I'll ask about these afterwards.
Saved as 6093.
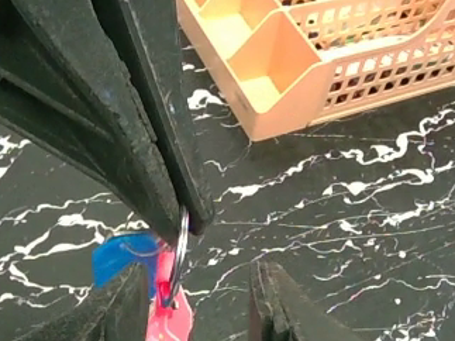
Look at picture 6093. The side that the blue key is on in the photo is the left.
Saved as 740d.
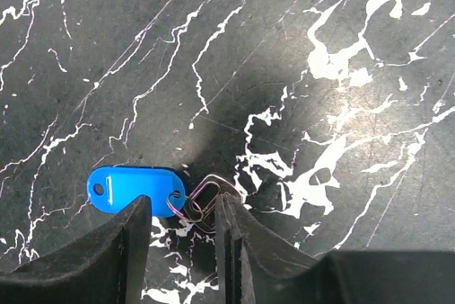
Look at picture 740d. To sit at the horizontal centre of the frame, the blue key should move right.
